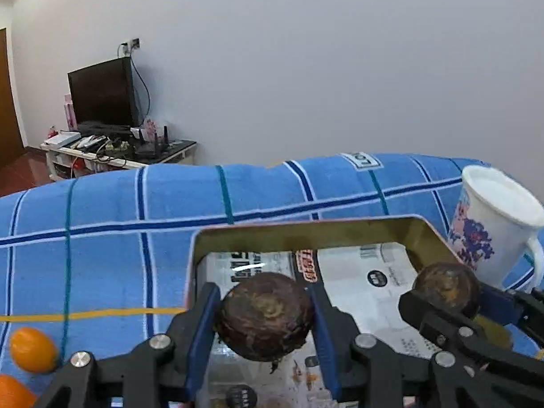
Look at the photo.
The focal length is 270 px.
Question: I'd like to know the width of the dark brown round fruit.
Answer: Something like 0.036 m.

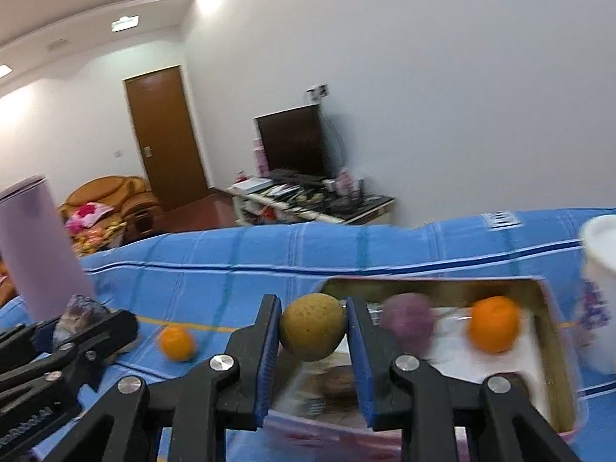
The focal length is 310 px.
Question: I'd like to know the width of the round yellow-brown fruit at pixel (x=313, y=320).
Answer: Something like 0.024 m.

